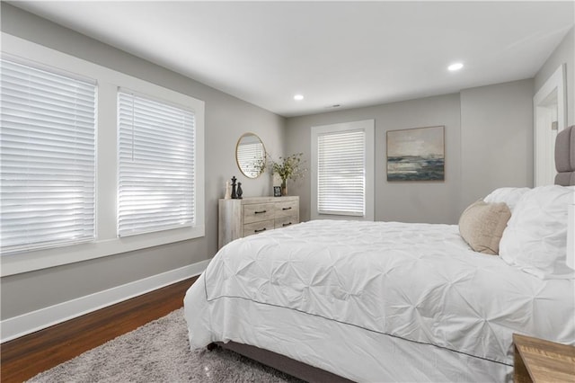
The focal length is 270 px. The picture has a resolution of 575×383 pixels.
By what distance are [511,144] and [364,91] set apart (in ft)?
6.80

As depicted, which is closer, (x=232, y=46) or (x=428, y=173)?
(x=232, y=46)

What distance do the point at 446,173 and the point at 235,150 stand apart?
3.28 meters

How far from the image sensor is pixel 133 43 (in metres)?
2.68

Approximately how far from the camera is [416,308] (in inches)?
48.7

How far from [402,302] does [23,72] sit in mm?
3166

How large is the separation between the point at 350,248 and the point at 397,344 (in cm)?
52

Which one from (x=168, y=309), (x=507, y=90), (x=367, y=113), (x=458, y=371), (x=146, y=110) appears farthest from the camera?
(x=367, y=113)

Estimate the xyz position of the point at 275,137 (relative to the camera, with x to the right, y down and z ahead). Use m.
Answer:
(-0.24, -1.06, 5.28)

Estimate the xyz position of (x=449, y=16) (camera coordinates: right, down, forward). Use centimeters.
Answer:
(134, -144, 223)

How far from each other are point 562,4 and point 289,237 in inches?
109

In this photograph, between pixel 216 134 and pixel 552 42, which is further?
pixel 216 134

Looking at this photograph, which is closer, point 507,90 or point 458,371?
point 458,371

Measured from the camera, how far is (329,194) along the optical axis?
5.16 m

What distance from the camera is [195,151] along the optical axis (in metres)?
3.60

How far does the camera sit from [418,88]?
3883 mm

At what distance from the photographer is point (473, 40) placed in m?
2.58

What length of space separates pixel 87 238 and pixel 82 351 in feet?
3.38

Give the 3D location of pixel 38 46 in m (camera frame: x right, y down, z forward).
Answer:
(-2.06, -1.20, 2.23)

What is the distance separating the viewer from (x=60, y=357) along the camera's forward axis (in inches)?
73.2

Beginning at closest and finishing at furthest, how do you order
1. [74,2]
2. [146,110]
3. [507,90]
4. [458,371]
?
[458,371] < [74,2] < [146,110] < [507,90]

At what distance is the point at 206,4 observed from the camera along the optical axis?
2.08 metres

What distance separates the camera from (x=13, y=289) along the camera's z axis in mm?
2125
